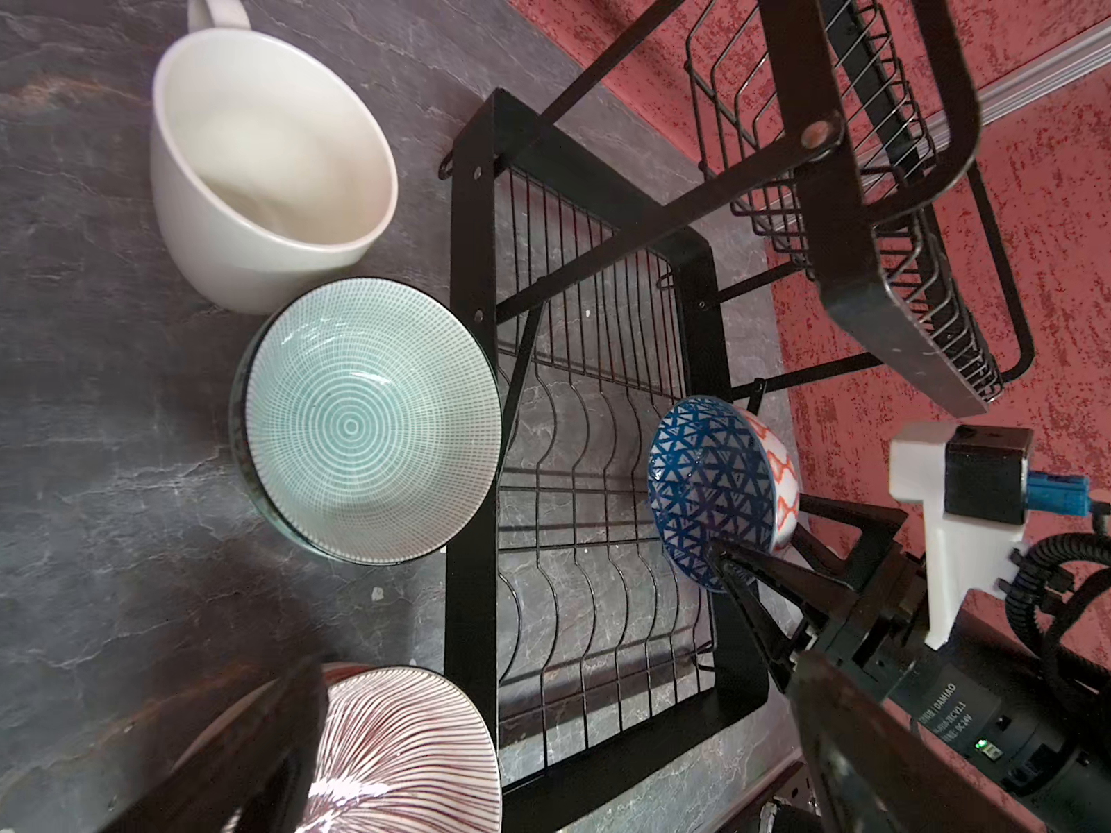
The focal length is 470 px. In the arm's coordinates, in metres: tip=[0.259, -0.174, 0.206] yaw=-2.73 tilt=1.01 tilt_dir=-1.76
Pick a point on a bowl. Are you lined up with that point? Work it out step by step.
Bowl: at (372, 394)
Spot straight below the gripper: (286, 622)
Gap right in the picture ≈ 0.011 m
Gap up in the picture ≈ 0.101 m
Picture right, in the arm's axes = (cos(yaw), sin(yaw)) = (cos(-2.73), sin(-2.73)) = (-0.916, -0.400)
Picture up, in the arm's axes = (-sin(yaw), cos(yaw)) = (0.400, -0.916)
Move = gap right × picture right + gap up × picture up = 0.011 × (-0.916, -0.400) + 0.101 × (0.400, -0.916) = (0.030, -0.097) m
Target = tip + move = (0.259, -0.174) + (0.030, -0.097) = (0.289, -0.271) m
Distance to move = √(0.030² + (-0.097)²) = 0.102 m
Lined up (within 0.02 m)? 0.102 ≥ 0.02, so no
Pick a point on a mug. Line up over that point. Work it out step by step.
Mug: at (275, 175)
Spot straight below the gripper: (286, 622)
Gap right in the picture ≈ -0.046 m
Gap up in the picture ≈ 0.196 m
Picture right, in the arm's axes = (cos(yaw), sin(yaw)) = (cos(-2.73), sin(-2.73)) = (-0.916, -0.400)
Picture up, in the arm's axes = (-sin(yaw), cos(yaw)) = (0.400, -0.916)
Move = gap right × picture right + gap up × picture up = -0.046 × (-0.916, -0.400) + 0.196 × (0.400, -0.916) = (0.121, -0.161) m
Target = tip + move = (0.259, -0.174) + (0.121, -0.161) = (0.380, -0.335) m
Distance to move = √(0.121² + (-0.161)²) = 0.201 m
Lined up to begin with (within 0.02 m)? 0.201 ≥ 0.02, so no
